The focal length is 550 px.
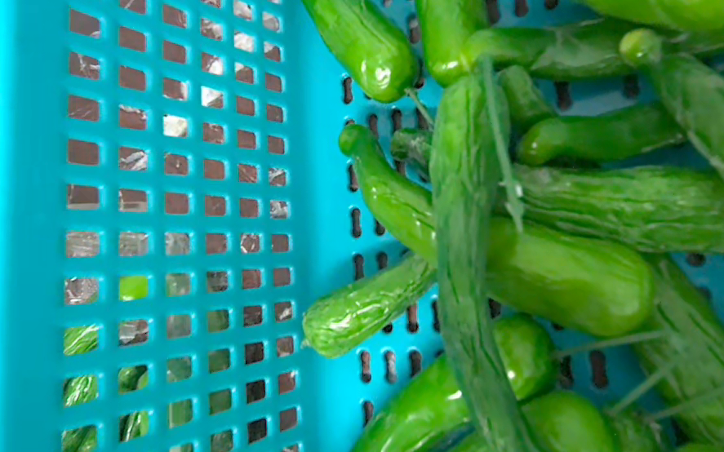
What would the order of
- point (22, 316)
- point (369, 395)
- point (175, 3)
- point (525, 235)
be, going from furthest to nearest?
point (369, 395), point (175, 3), point (525, 235), point (22, 316)

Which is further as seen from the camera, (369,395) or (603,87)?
(369,395)

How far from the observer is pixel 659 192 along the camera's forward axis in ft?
0.45

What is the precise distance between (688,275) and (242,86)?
14.5cm

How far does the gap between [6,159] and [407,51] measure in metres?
0.12

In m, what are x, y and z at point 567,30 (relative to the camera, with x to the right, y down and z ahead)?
(0.058, -0.052, 0.155)

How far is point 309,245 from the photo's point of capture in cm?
20.2

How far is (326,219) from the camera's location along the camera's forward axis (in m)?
0.20

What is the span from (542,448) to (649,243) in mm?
54

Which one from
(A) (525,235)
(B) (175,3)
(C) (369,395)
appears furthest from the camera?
(C) (369,395)

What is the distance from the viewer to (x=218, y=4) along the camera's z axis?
0.18 meters

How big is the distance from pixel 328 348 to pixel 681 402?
0.10 metres

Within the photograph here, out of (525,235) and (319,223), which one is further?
(319,223)

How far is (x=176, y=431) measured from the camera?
15.1cm

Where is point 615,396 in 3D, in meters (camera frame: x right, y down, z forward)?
(0.068, 0.042, 0.157)

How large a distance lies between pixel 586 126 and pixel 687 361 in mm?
59

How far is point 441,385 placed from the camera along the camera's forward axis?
0.16 meters

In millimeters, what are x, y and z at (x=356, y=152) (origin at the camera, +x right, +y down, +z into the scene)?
(-2, -23, 181)

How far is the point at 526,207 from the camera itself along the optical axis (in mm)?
144

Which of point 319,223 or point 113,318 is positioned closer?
point 113,318

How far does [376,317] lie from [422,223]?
0.113ft

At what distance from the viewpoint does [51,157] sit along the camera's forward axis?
0.423 ft

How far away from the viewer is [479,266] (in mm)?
132
